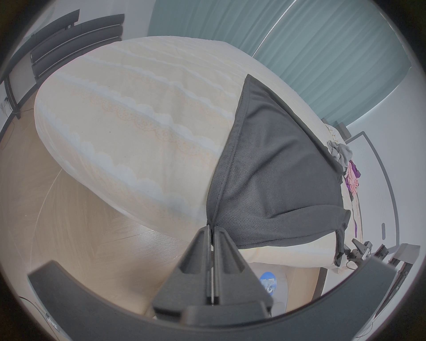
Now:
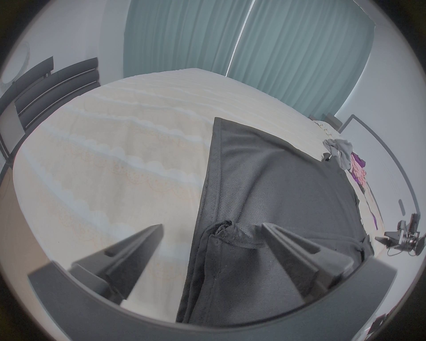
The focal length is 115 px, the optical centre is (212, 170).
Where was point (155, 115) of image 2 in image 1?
[200, 70]
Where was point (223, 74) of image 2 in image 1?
[250, 54]
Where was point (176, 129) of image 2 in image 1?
[217, 84]
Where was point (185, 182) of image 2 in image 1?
[226, 116]
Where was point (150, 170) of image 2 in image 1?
[202, 101]
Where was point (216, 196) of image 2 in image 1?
[247, 129]
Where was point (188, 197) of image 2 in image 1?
[228, 125]
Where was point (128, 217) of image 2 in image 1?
[187, 122]
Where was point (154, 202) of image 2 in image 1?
[206, 120]
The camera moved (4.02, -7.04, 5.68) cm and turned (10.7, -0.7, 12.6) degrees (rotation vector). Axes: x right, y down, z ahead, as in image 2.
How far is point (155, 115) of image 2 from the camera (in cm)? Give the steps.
Same point in image 1: (200, 70)
Lens distortion: too large to triangulate
Estimated depth ≈ 19.6 cm
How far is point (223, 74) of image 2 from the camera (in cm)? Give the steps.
Same point in image 1: (250, 54)
Lens distortion: too large to triangulate
Estimated depth ≈ 117.7 cm
